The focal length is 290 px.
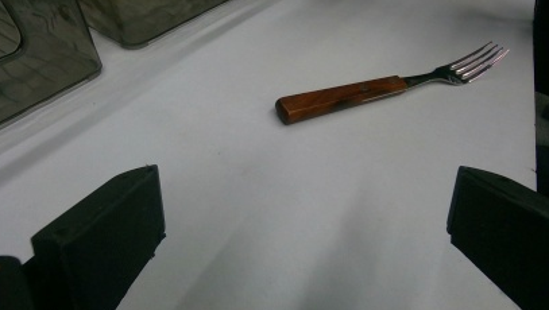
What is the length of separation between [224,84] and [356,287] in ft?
0.47

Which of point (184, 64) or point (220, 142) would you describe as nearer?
point (220, 142)

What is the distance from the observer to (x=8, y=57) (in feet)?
0.46

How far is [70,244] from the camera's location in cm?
5.4

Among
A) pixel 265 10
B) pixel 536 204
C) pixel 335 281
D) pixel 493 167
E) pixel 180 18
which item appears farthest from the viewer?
pixel 265 10

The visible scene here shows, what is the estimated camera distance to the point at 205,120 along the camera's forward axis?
173 millimetres

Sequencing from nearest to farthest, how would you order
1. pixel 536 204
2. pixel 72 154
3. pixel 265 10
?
pixel 536 204 < pixel 72 154 < pixel 265 10

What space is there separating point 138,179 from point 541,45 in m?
0.41

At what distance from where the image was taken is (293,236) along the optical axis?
5.32 inches

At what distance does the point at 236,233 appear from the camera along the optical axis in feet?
0.43

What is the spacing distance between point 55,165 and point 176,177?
57 millimetres

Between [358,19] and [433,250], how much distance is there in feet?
0.74

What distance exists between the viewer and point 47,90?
16.2 centimetres

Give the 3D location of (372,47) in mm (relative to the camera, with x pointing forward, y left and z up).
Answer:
(249, -84, 92)

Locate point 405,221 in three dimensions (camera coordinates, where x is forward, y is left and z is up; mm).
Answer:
(147, -67, -34)

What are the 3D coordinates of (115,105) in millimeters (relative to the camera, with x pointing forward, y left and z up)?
(171, 92, 29)

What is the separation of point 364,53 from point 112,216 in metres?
0.23

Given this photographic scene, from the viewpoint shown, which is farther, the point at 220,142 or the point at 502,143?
the point at 502,143

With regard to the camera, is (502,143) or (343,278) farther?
(502,143)

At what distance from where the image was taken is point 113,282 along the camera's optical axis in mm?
66

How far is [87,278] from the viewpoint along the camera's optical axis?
5.8cm

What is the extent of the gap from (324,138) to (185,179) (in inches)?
3.27

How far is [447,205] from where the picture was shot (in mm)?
156
